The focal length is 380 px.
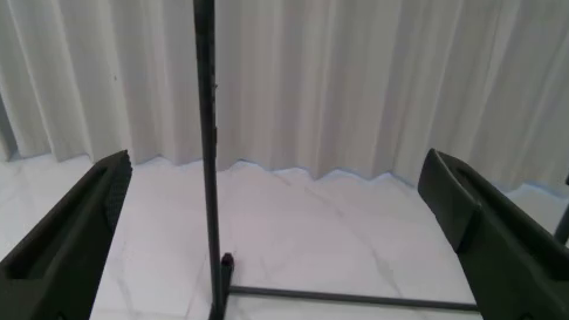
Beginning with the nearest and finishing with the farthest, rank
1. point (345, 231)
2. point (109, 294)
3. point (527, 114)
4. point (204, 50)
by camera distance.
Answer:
1. point (204, 50)
2. point (109, 294)
3. point (345, 231)
4. point (527, 114)

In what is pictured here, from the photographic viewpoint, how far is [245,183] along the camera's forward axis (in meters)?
1.520

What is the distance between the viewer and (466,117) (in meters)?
1.474

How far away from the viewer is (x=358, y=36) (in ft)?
4.536

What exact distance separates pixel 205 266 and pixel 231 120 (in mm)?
648

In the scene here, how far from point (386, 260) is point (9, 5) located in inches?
61.38

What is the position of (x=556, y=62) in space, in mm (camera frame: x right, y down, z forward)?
(908, -325, 1369)

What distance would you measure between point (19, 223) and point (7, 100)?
0.574m

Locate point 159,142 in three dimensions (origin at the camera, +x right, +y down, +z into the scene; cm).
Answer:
(-53.0, -7.4, 157.1)

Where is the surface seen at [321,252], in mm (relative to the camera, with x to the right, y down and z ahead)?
(113, 291, 1196)

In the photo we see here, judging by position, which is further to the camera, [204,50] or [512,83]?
[512,83]

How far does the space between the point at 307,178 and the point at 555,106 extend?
913 mm

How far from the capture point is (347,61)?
1.426 meters

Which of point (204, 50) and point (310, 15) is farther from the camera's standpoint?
point (310, 15)

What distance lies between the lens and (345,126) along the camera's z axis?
1.546 metres

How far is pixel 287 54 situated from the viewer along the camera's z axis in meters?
1.397

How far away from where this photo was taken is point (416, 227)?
1.343 metres

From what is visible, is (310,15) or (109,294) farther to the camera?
(310,15)

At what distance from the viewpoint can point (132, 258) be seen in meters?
1.096

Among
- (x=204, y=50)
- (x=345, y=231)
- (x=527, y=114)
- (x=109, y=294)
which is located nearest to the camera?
(x=204, y=50)

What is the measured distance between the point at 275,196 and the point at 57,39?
1016 mm

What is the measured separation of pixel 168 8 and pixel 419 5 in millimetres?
852

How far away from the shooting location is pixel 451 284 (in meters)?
1.114
